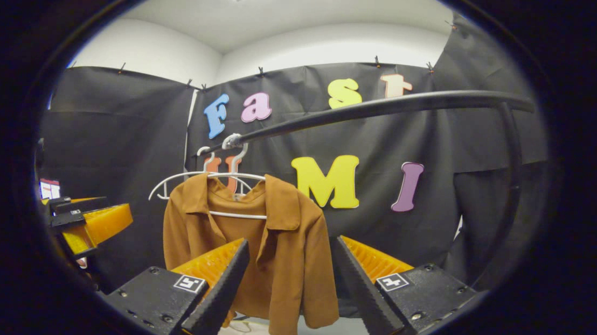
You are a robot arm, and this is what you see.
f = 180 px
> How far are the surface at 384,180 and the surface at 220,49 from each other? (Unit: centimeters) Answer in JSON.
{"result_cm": 253.0}
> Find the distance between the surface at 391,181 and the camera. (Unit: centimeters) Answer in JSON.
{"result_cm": 80.1}
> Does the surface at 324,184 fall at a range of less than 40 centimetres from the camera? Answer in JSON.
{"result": false}
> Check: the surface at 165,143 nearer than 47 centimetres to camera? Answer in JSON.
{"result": false}
